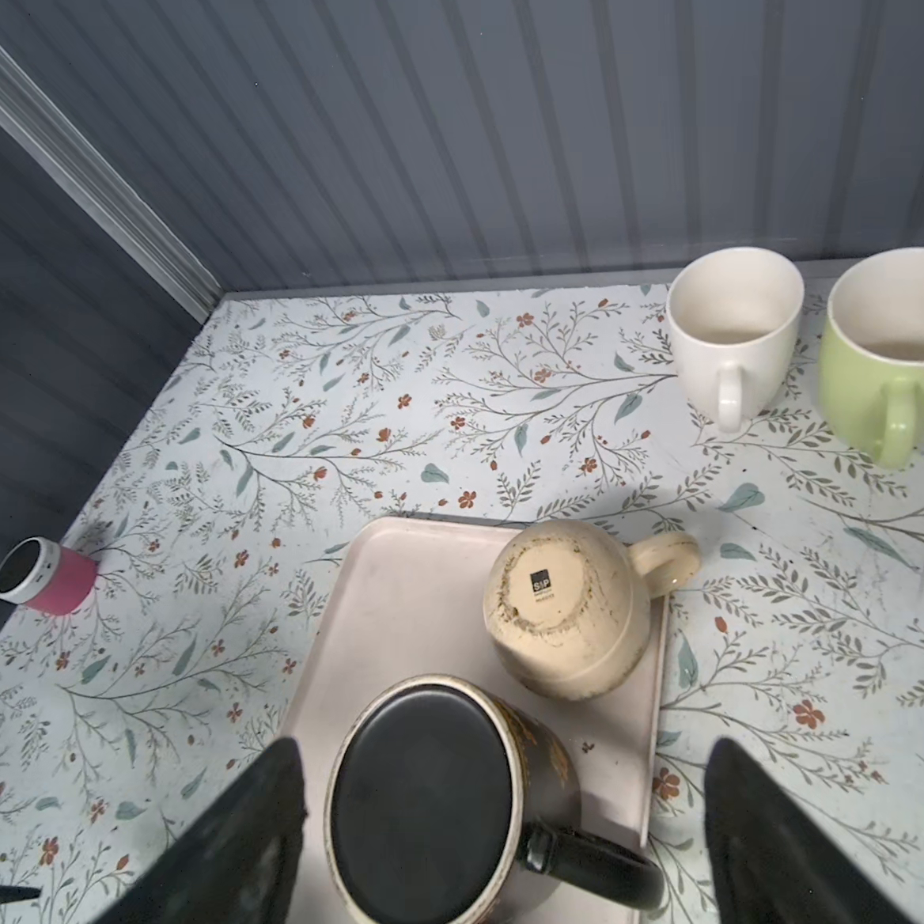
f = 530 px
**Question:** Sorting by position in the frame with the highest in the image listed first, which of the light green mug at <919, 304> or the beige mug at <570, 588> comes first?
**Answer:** The light green mug

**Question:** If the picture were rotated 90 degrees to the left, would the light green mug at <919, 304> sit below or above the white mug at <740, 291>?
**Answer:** Above

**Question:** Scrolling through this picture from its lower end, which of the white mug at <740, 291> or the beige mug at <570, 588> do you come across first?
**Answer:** The beige mug

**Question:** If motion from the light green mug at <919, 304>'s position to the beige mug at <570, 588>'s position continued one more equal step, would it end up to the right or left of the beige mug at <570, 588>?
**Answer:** Left

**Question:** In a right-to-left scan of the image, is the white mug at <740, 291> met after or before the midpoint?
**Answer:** Before

